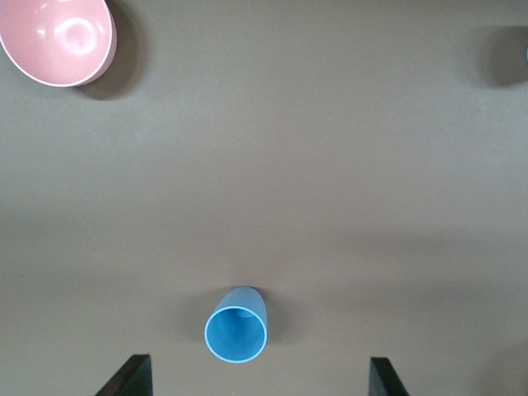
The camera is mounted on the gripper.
From the fingertips, how far forward (along the gripper axis) is the sky blue cup at pixel 235,327 (centimetres)? Roughly is fine.
37cm
Side of the sky blue cup at pixel 235,327 with respect to the end effector: left or right?
Left
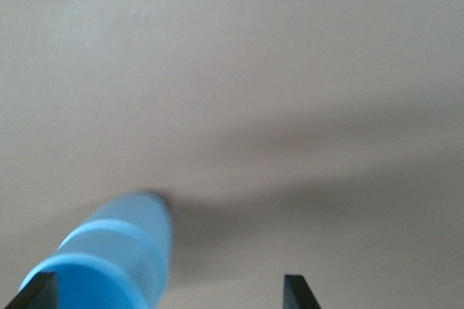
From the fingertips, how far forward (along the gripper axis) is the sky blue cup at pixel 111,264 (centimetres)? Roughly is fine.
3cm
Side of the sky blue cup at pixel 111,264 with respect to the end effector: left or right?
Left
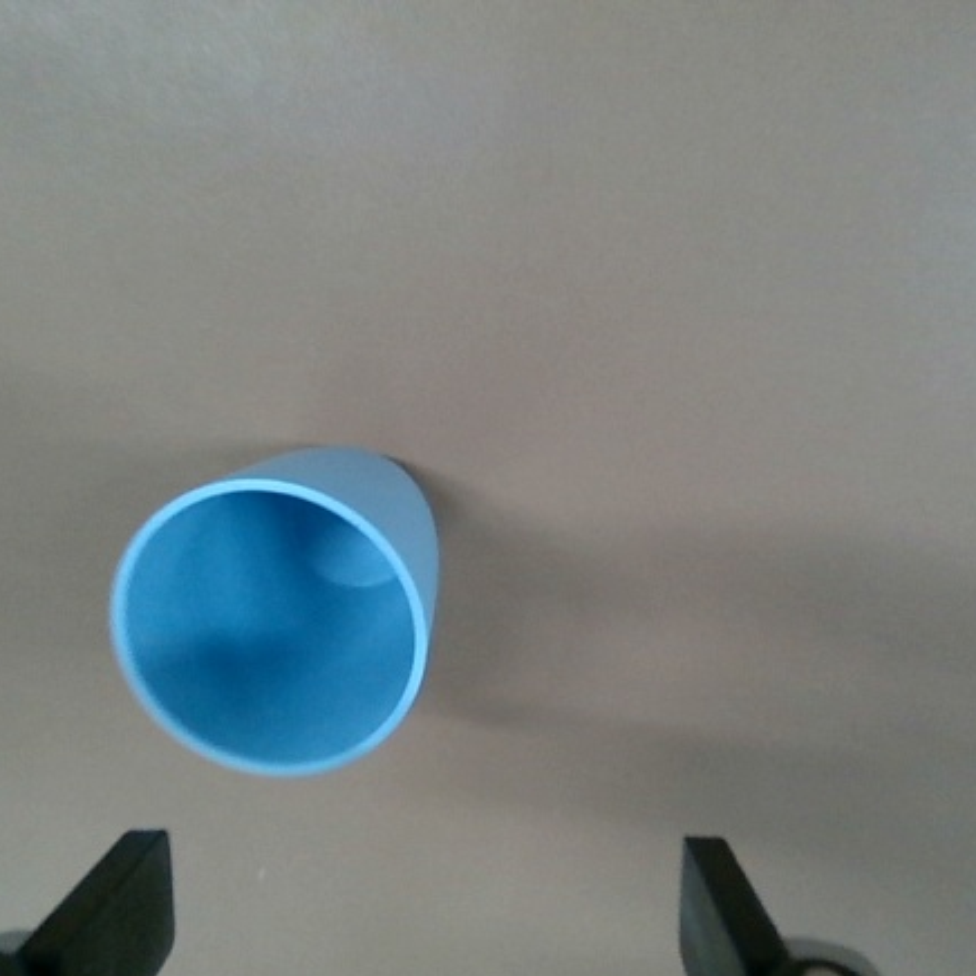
From the fingertips, how far forward (along the gripper axis) is the sky blue cup at pixel 274,598 (centimetres)? Roughly is fine.
13cm
Side of the sky blue cup at pixel 274,598 with respect to the end effector: left or right?
Left
